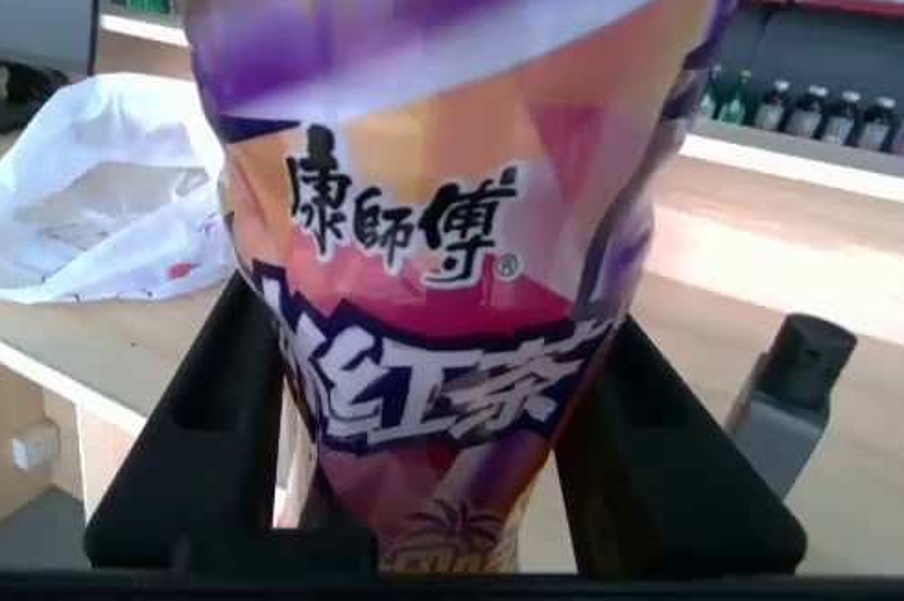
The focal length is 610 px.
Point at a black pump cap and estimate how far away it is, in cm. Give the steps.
Location: (812, 349)
Opposite edges: (784, 405), (824, 322)
Apparent size = √((824 - 784)² + (405 - 322)²) = 92 px
Real size ≈ 3.7 cm
Distance = focal length · real size / apparent size = 610 · 3.7 / 92 = 24.5 cm
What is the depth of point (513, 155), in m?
0.060
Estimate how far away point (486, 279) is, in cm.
6.7
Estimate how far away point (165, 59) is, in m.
0.884
